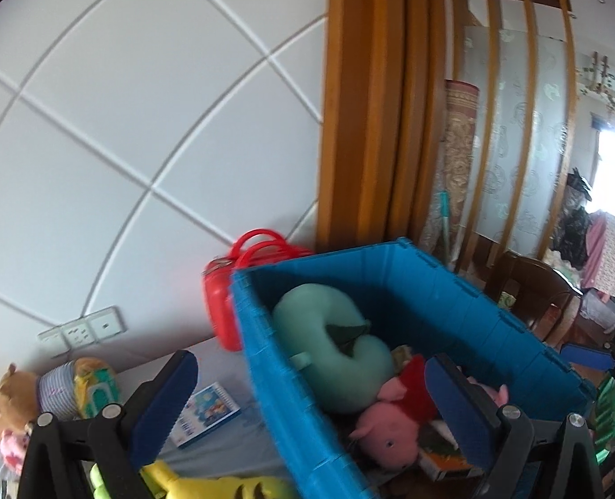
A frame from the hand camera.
[request] Judging from the image, how far is the spot at pixel <433, 259> from the spot at pixel <255, 419>? Report lengths in mm. A rough figure will do.
[reply] roughly 525mm
[request] Please report the distance between the lens and the spot at pixel <261, 159>. Report lengths in mm. A rough figure will do.
[reply] Around 700mm.
[request] Which is closer to the camera if you compare the spot at pixel <296, 354> and the spot at pixel <226, 135>?
[reply] The closer one is the spot at pixel <296, 354>.
[request] Is the spot at pixel <255, 419> nearer than 300mm to the camera or not? (Y/N)
[reply] N.
[request] Compare the depth of the spot at pixel <404, 477> and the spot at pixel <285, 114>. Which is farther?
[reply] The spot at pixel <285, 114>, I'd say.
[request] Distance between the spot at pixel <404, 477> and the spot at pixel <285, 114> please
Report lengths in mm. A rough figure will do.
[reply] Around 863mm, point to point.
